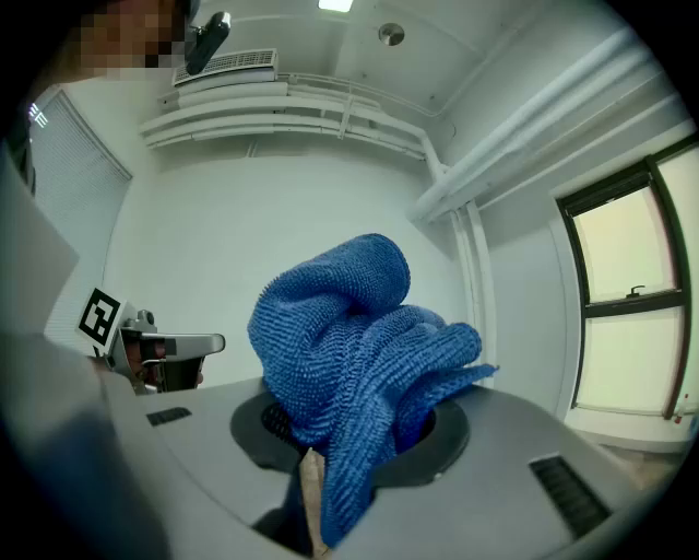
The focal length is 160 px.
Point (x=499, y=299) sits 113.3 cm from the camera.
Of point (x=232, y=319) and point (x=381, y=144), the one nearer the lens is point (x=232, y=319).
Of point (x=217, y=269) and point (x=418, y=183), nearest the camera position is point (x=217, y=269).
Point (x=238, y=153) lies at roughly 120.7 cm from the camera.
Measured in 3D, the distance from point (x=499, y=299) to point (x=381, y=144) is 182.5 cm.
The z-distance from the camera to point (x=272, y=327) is 6.1 cm.
